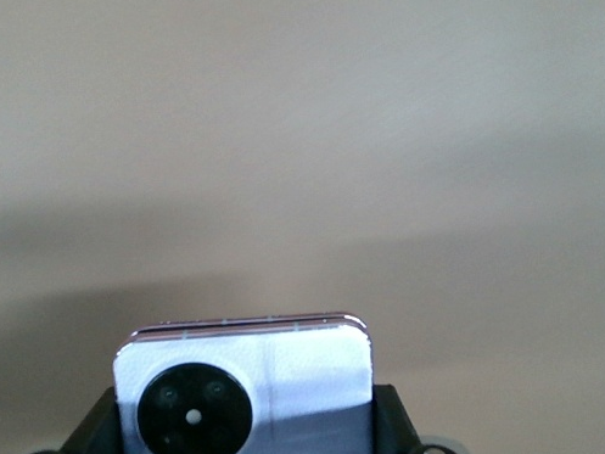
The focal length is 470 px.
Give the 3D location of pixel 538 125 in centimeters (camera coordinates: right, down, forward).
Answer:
(15.6, -6.7, 31.7)

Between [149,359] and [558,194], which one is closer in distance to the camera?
[149,359]

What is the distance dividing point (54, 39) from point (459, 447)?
0.377 meters

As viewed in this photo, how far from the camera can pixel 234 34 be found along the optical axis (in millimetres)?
279

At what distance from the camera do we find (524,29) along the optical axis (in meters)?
0.306

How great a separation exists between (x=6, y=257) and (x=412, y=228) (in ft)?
0.834

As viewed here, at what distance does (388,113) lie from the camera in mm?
300

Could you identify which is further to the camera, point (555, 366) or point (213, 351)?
point (555, 366)

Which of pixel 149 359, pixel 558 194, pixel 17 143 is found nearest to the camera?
pixel 149 359

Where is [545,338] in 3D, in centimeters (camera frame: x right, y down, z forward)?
(17.3, 8.0, 34.1)

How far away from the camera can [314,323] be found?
14.0 centimetres

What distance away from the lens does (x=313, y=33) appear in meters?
0.286

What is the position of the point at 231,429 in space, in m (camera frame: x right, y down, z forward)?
(-0.020, 0.057, 0.132)

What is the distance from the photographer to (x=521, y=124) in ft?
1.034

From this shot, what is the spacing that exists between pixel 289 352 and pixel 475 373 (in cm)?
24.7

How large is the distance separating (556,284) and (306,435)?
0.878 feet

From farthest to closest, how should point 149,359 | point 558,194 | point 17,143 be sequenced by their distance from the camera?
point 558,194
point 17,143
point 149,359

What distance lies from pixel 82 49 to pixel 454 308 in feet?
0.943

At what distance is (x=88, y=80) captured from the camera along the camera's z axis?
27.0 centimetres

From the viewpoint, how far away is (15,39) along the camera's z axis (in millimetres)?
260

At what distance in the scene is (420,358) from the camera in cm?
32.8

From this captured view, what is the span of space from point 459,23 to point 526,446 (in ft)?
0.989

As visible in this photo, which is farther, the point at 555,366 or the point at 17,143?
the point at 555,366
